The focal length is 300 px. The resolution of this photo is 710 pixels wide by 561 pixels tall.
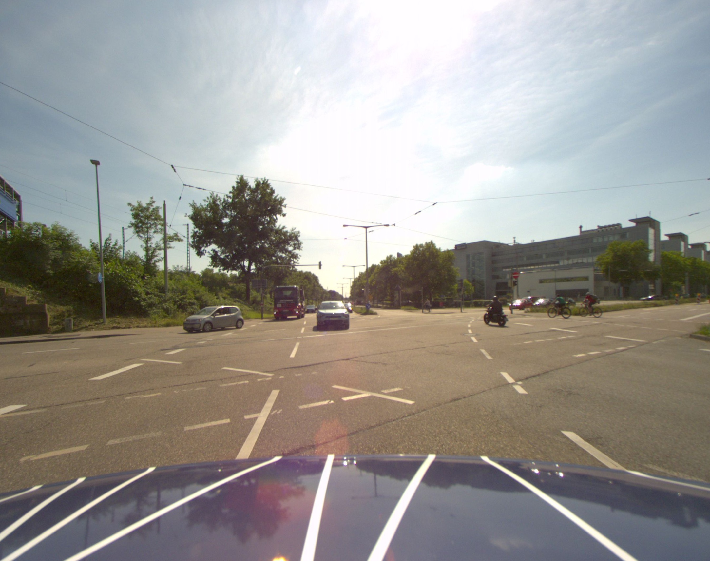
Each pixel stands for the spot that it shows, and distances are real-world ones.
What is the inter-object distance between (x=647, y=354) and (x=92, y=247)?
3165 cm

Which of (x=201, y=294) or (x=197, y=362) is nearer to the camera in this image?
(x=197, y=362)

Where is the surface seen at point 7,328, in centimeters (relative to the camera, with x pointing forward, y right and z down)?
(1387, -1808, 244)

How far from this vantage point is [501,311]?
1589 cm

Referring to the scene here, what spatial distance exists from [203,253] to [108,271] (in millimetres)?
23861

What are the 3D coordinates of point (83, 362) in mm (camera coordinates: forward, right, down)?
(7961, -8001, 2388)

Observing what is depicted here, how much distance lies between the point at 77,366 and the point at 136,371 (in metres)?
2.23

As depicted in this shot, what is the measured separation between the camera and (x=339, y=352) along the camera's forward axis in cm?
910

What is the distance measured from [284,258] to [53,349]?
123 feet

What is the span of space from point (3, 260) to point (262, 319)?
17967 mm

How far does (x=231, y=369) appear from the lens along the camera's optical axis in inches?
275

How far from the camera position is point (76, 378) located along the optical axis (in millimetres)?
6140

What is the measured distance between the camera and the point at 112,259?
22362 millimetres

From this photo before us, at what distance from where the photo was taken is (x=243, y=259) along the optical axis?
1907 inches

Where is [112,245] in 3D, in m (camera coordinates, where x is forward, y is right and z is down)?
(22.28, -19.15, -2.76)

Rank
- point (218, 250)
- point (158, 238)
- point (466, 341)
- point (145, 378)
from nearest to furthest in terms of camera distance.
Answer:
point (145, 378), point (466, 341), point (158, 238), point (218, 250)

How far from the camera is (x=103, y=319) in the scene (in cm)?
1748

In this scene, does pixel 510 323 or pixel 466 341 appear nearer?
pixel 466 341

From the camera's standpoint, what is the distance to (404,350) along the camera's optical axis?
9267 mm

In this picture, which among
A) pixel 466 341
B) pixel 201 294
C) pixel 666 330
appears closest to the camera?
pixel 466 341

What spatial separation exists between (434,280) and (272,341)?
61.2 m

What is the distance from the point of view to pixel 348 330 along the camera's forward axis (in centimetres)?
1576
